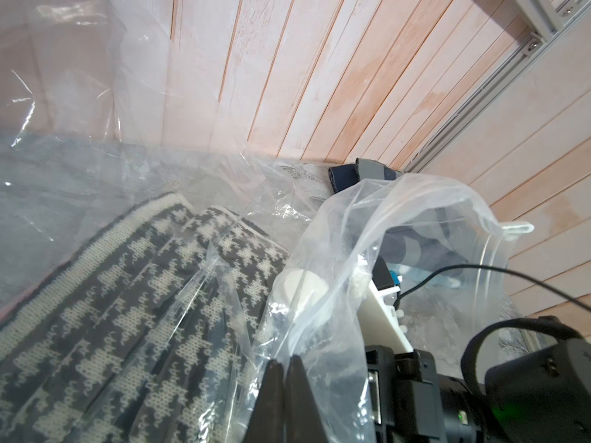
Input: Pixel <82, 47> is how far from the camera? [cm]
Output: 27.2 cm
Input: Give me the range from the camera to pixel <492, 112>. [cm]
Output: 61.9 cm
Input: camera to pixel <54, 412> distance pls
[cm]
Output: 13.6 cm
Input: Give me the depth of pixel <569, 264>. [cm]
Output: 53.2 cm
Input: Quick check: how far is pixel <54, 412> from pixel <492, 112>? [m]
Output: 0.853 m
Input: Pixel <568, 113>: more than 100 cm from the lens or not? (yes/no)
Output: no
